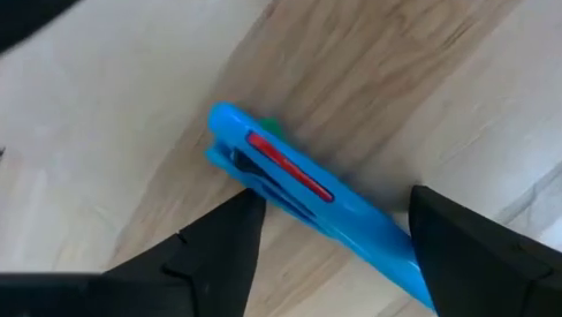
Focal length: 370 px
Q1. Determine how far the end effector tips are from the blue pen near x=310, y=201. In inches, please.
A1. 0.6 inches

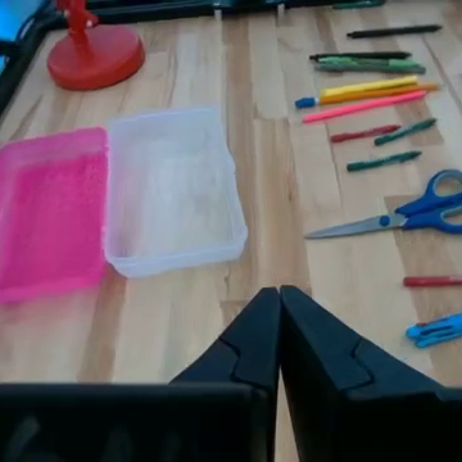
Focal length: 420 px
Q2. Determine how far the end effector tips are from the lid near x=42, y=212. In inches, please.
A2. 16.7 inches

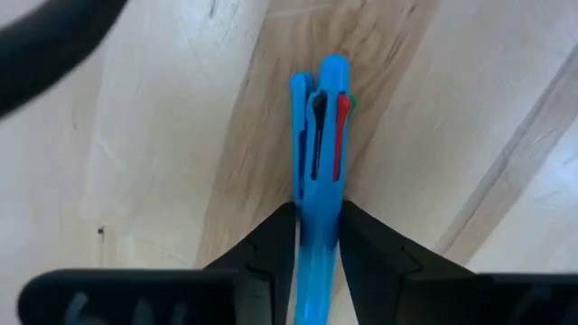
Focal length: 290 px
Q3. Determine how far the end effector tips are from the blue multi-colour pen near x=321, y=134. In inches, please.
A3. 1.5 inches

